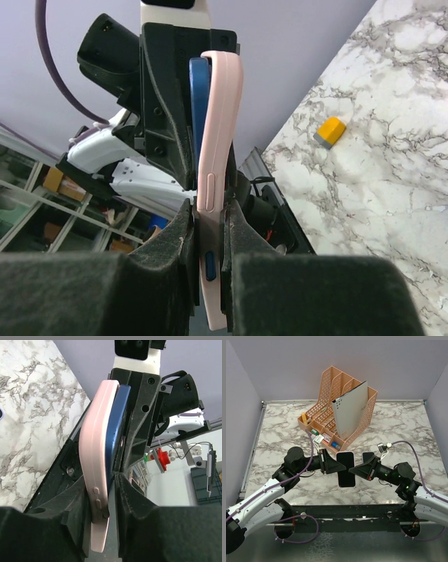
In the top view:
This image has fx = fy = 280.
1. Measure the sideways offset of the small orange block at column 329, row 130 from the jaws. Give it in mm.
191 right
2. how far ahead along the gripper direction is the small orange block at column 329, row 130
Give it in mm. Leave out the unit.
285
